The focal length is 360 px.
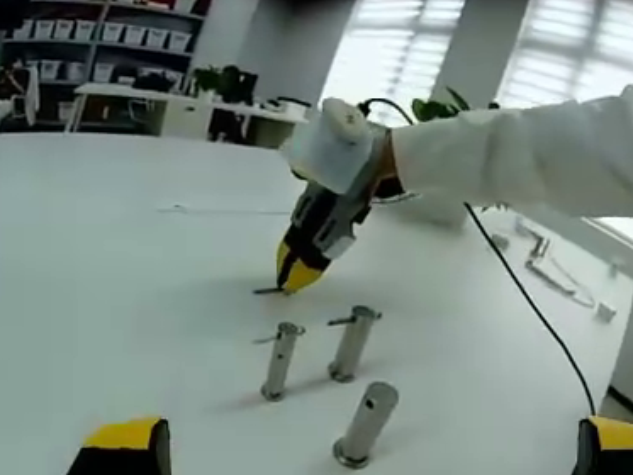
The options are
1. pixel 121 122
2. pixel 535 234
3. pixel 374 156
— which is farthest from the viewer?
pixel 121 122

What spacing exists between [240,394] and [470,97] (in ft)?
9.676

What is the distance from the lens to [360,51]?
376.3 cm

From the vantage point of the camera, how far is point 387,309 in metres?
0.417

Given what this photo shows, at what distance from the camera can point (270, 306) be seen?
0.359 m

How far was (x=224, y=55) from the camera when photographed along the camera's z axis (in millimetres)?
4726

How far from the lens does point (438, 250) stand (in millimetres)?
698

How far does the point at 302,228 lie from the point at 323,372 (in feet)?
0.491

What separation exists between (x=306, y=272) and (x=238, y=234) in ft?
0.564

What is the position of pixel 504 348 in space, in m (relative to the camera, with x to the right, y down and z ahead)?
(0.235, 0.139, 0.392)

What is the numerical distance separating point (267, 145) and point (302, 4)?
9.743 feet

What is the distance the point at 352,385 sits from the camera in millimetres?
279

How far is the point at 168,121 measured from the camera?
2.597m

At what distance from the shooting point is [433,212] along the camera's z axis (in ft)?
2.946

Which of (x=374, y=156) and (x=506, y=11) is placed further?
(x=506, y=11)

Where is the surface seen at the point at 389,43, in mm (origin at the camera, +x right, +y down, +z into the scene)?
(708, -2106, 3409)

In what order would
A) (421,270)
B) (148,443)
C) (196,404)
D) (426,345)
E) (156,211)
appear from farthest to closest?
(421,270), (156,211), (426,345), (196,404), (148,443)

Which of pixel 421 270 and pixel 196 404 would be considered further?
pixel 421 270

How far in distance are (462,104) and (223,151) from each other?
0.672 metres

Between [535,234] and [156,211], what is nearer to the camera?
[156,211]

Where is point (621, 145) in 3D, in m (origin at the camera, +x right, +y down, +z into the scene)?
(0.246, -0.085, 0.210)

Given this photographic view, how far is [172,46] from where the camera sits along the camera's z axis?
4.247m

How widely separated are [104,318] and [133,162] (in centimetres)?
53.4
